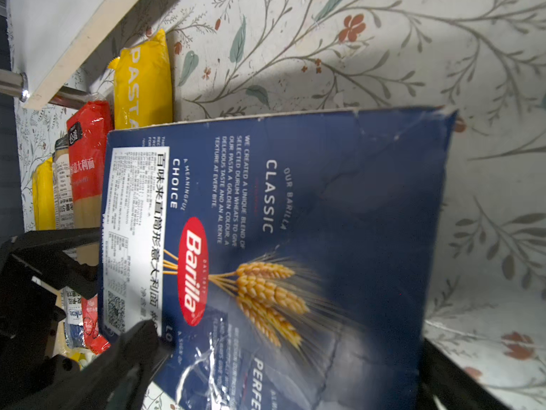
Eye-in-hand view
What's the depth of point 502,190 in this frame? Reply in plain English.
Seen from the camera, point 502,190 lies at a depth of 0.112 metres.
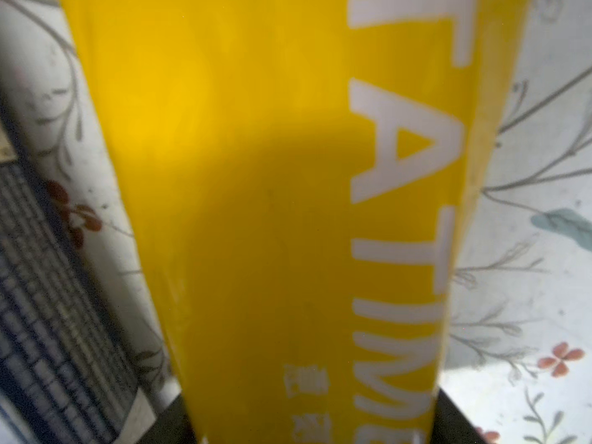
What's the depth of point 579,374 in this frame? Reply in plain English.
Seen from the camera, point 579,374 lies at a depth of 0.096 metres.
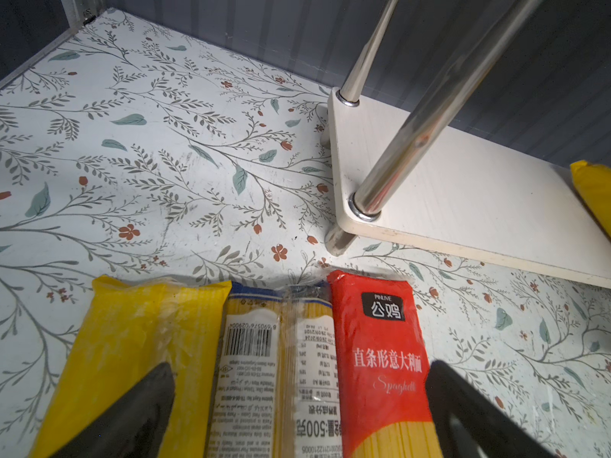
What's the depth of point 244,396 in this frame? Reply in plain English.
Seen from the camera, point 244,396 lies at a depth of 0.159 metres.
